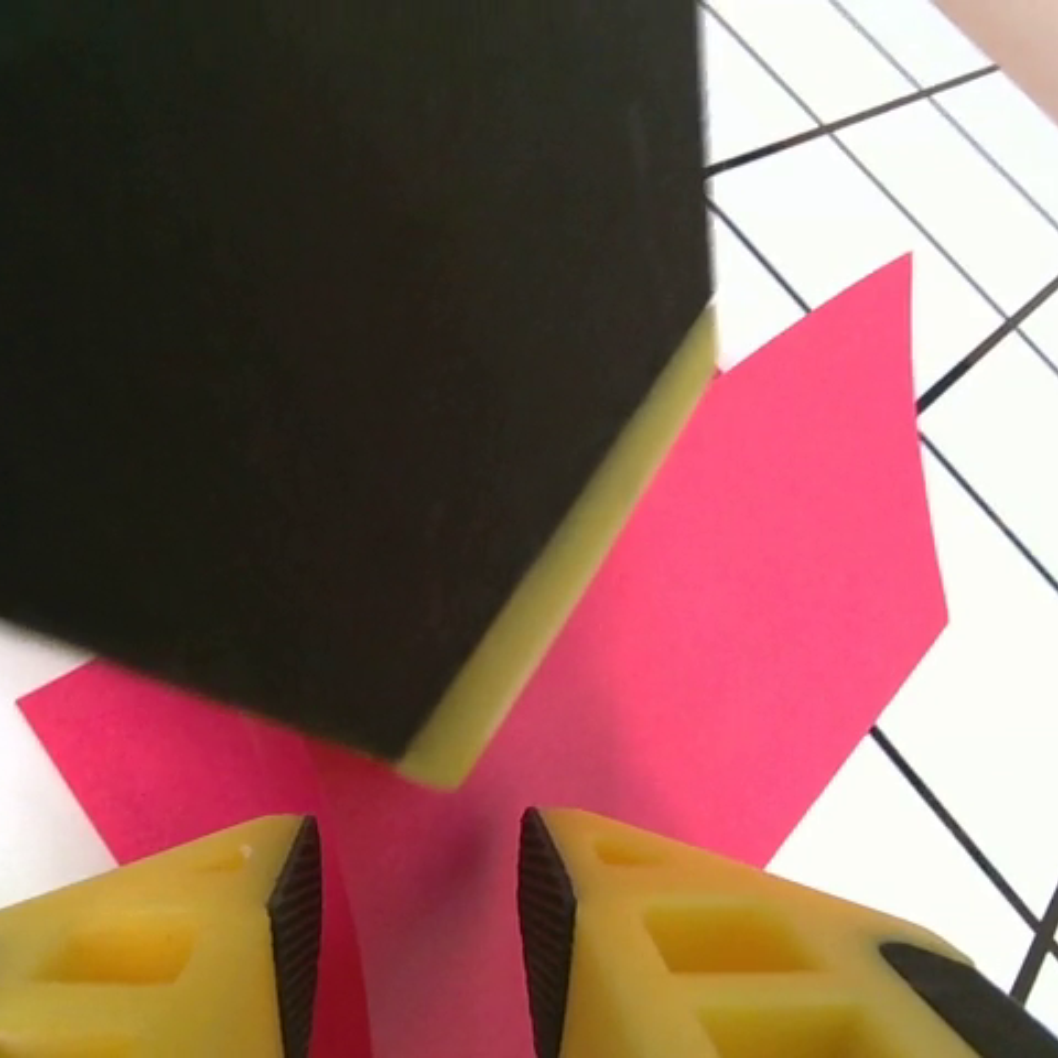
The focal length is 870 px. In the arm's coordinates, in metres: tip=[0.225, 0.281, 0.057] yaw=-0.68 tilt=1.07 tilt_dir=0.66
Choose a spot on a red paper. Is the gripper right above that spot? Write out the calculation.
Red paper: pixel (765, 600)
Going straight down, the gripper lands at: (322, 914)
Offset right in the image: about 0.096 m
Offset up in the image: about 0.067 m
Image right, in the arm's axes = (cos(yaw), sin(yaw)) = (cos(-0.68), sin(-0.68)) = (0.778, -0.629)
Image up, in the arm's axes = (-sin(yaw), cos(yaw)) = (0.629, 0.778)
Move = offset right * image right + offset up * image up = 0.096 * (0.778, -0.629) + 0.067 * (0.629, 0.778) = (0.117, -0.008) m
New position = tip + move = (0.225, 0.281) + (0.117, -0.008) = (0.342, 0.273) m
Length of the move = sqrt(0.117^2 + (-0.008)^2) = 0.117 m
Lined up (within 0.02 m)? 0.117 >= 0.02, so no
